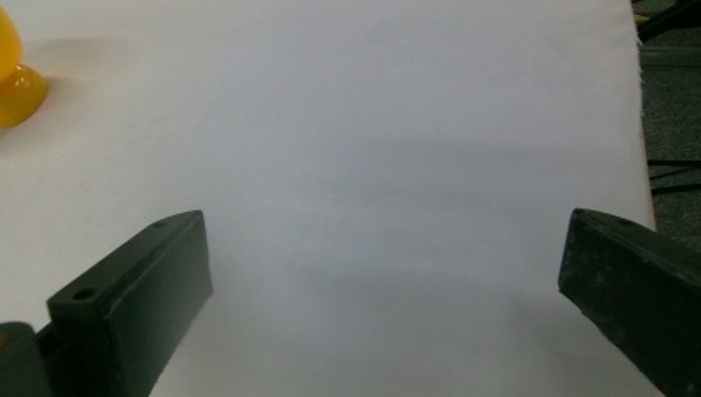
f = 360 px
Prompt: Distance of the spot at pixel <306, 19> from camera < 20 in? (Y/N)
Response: Y

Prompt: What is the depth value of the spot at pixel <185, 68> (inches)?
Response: 9.1

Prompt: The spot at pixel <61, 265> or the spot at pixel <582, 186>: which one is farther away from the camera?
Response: spot at pixel <61, 265>

